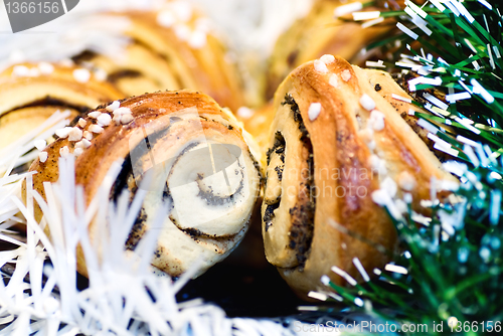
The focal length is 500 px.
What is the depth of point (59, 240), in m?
0.159
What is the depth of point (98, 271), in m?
0.149
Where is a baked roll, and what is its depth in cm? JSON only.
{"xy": [336, 174], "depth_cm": 15.0}
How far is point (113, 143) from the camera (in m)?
0.160
